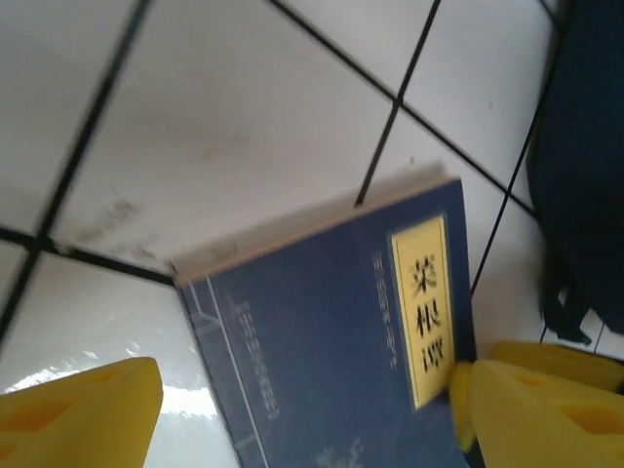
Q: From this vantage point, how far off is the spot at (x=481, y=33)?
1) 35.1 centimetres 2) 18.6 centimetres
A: 2) 18.6 centimetres
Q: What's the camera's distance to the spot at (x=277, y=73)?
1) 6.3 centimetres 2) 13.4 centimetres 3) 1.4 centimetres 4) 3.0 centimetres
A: 2) 13.4 centimetres
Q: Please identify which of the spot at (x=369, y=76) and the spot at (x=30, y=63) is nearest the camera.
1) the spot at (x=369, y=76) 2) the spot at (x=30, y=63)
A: 2) the spot at (x=30, y=63)
